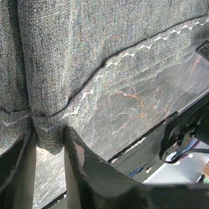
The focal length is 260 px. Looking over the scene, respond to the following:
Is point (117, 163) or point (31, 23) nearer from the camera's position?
point (31, 23)

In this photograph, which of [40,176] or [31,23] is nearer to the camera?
[31,23]

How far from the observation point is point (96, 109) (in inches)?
9.04

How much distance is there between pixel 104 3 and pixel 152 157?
28.9 centimetres

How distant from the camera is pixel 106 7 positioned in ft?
0.56

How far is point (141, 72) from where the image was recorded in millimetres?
251

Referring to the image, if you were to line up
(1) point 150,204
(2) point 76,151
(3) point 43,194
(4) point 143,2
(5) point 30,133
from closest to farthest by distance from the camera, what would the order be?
(1) point 150,204
(2) point 76,151
(5) point 30,133
(4) point 143,2
(3) point 43,194

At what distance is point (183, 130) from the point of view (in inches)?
16.78

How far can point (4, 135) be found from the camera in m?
0.15

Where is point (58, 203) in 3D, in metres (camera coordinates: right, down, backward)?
(-0.047, 0.100, -0.262)

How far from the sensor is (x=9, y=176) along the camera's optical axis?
0.08 metres

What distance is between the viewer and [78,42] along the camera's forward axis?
0.535ft

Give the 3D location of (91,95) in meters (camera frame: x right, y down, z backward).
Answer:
(-0.010, -0.007, -0.187)

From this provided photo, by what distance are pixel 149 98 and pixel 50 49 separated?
0.633 ft

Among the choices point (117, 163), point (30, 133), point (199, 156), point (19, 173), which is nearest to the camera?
point (19, 173)

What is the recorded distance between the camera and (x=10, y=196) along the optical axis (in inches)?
2.36

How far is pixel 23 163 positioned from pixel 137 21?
15.2cm

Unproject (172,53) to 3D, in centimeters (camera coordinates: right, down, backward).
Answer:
(6.4, -4.9, -27.1)

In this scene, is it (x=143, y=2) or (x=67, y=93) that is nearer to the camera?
(x=67, y=93)

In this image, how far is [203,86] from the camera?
0.43m

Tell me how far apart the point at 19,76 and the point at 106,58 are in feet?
0.26

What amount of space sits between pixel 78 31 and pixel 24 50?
0.147ft

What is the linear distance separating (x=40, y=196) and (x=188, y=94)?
0.26 m
